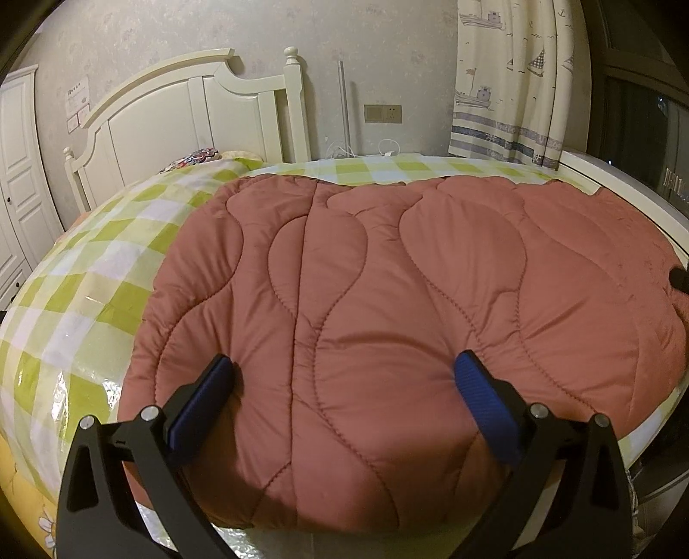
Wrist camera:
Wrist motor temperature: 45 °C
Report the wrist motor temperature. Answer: The wrist motor temperature is 45 °C.
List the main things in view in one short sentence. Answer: A quilted pinkish item, a bed with a checkered cover and white headboard, a patterned curtain, a wall outlet, a white cabinet and two gripper jaws are in view.
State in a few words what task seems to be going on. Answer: Handling or folding quilted fabric
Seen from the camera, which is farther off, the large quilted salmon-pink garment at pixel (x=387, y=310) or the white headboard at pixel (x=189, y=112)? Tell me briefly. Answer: the white headboard
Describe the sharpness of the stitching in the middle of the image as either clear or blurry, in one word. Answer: Clear
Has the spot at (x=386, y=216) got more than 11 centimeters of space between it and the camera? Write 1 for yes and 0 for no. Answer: 1
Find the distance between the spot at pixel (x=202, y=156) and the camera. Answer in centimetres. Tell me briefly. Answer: The camera is 84 centimeters from the spot at pixel (x=202, y=156).
